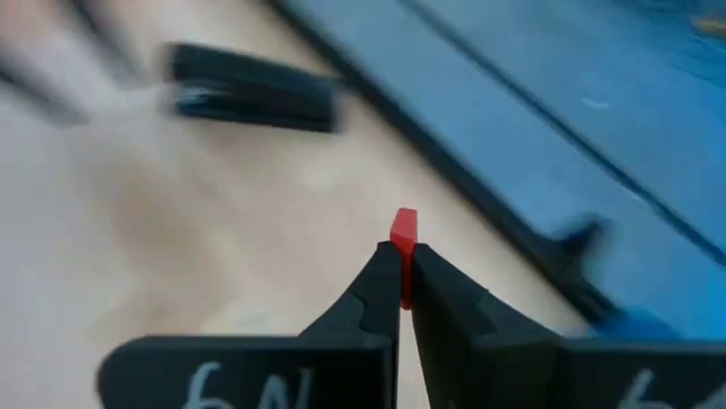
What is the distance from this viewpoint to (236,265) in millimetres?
277

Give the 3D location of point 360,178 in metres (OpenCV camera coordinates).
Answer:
(-0.001, -0.021, 0.328)

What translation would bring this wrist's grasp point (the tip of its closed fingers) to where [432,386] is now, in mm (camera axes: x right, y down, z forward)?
(3, 16, -40)

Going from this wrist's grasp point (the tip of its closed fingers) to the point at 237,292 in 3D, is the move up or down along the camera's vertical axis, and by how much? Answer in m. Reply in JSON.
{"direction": "down", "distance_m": 0.047}

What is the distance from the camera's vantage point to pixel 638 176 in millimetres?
1125

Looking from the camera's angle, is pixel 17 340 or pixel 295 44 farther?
pixel 295 44

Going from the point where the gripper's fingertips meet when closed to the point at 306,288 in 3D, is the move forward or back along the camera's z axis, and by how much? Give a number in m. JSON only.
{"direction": "forward", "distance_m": 0.170}

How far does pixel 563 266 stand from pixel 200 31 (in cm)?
40.6

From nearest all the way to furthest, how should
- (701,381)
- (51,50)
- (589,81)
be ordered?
1. (701,381)
2. (51,50)
3. (589,81)

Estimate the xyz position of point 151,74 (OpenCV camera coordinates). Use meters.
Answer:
(-0.193, -0.118, 0.336)

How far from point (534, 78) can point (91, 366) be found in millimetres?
1426

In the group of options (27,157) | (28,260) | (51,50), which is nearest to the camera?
(28,260)

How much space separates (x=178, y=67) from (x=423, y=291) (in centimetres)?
29.0

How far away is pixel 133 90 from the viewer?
1.069ft

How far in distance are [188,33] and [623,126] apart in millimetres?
1362

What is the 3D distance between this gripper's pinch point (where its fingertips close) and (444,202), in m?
0.232

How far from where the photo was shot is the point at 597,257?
34.8 centimetres

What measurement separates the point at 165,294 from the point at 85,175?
0.119 meters

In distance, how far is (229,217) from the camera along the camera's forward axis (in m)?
0.292

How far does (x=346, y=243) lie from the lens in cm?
30.0

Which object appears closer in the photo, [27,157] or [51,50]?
[27,157]

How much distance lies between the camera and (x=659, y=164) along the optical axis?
1164 mm

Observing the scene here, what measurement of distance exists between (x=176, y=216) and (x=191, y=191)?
23mm

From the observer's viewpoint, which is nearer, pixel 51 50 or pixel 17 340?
pixel 17 340

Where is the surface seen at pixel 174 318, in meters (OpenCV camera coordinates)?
(-0.130, 0.080, 0.253)

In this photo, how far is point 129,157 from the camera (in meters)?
0.298

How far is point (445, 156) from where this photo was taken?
34.0cm
